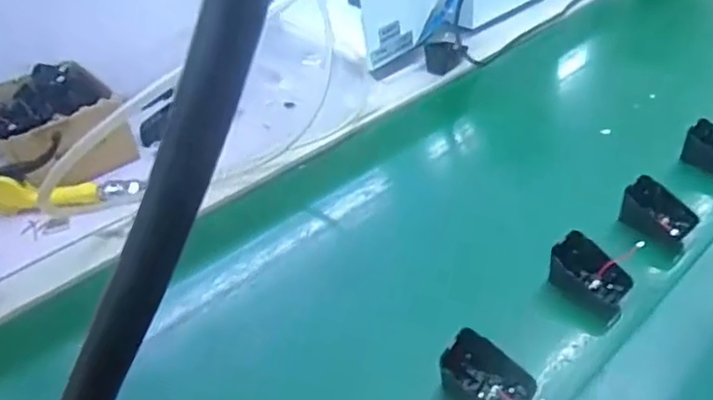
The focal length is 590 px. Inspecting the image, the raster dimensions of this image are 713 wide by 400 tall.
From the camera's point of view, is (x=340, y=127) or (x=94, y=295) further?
(x=340, y=127)

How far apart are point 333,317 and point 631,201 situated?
398 mm

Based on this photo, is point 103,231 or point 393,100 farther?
point 393,100

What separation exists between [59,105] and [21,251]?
0.190 metres

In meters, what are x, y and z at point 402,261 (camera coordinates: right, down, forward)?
(0.065, 0.086, 0.819)

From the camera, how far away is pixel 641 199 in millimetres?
560

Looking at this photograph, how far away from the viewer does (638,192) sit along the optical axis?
56.0cm

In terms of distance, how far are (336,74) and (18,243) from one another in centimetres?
39.9

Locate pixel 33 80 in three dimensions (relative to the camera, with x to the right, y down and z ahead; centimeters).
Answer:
(-39.0, -14.5, 73.5)

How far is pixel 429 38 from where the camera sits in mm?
813

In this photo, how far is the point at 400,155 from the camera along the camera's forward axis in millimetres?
777

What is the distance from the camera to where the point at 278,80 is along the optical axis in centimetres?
80.8

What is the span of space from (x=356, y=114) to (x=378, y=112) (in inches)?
1.48

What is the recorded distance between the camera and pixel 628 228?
57.0cm

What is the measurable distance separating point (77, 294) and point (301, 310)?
267 millimetres

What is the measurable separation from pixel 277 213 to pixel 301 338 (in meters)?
0.178

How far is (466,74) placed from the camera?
32.00 inches

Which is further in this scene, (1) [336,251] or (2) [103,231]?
(1) [336,251]

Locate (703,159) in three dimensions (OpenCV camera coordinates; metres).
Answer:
(0.380, -0.044, 0.620)

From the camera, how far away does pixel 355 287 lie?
786mm

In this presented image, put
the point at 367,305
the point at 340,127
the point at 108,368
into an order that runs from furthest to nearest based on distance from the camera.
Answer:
1. the point at 367,305
2. the point at 340,127
3. the point at 108,368

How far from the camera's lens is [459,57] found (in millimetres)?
819

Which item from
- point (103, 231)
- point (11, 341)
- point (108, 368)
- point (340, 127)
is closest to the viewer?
point (108, 368)
